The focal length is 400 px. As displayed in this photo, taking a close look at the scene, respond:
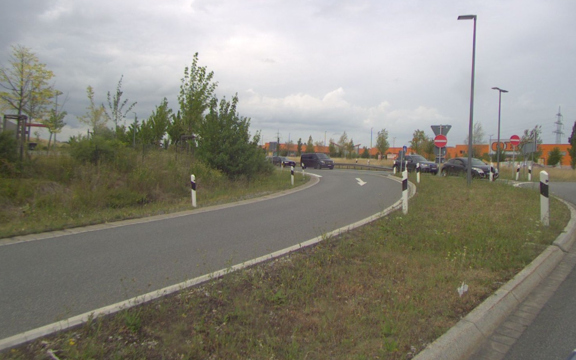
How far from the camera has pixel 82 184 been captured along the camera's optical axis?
540 inches

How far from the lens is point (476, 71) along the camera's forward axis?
16911 millimetres

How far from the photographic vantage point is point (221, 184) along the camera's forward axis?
1994 centimetres

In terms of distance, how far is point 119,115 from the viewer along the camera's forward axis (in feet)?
101

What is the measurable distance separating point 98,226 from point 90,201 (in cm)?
444

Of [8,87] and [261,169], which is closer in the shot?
[8,87]

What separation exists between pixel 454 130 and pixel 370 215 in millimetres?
16982

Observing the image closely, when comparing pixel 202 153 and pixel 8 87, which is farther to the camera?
pixel 202 153

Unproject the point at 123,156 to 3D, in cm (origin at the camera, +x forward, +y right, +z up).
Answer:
(1649, -698, 96)

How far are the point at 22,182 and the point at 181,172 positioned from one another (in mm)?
7141

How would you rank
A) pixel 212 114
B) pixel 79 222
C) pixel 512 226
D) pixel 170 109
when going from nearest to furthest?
pixel 512 226
pixel 79 222
pixel 212 114
pixel 170 109

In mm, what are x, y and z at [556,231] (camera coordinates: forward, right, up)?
(7075, 4548, -832)

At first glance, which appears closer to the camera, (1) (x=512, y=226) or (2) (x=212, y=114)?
(1) (x=512, y=226)

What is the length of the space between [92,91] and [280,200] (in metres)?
17.3

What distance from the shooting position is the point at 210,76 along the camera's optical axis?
77.2 feet

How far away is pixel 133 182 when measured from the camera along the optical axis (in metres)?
15.5

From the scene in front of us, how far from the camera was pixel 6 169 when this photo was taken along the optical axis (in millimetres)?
12273

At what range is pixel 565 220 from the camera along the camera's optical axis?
8.53 metres

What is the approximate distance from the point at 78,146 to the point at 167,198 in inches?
165

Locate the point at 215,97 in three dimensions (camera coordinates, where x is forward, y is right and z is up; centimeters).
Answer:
(2309, -431, 470)

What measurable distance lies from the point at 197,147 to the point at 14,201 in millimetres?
12180

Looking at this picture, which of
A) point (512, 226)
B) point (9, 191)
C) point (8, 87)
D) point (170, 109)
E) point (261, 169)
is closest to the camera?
point (512, 226)

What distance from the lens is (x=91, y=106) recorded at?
24700mm
